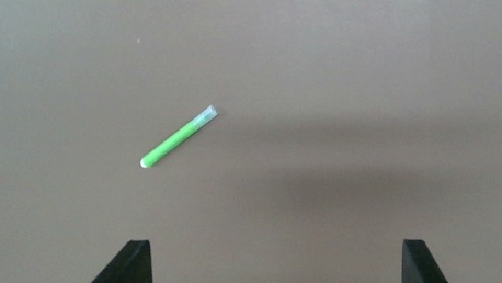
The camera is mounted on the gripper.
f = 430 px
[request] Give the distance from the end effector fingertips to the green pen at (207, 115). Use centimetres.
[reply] Approx. 43.0 centimetres.
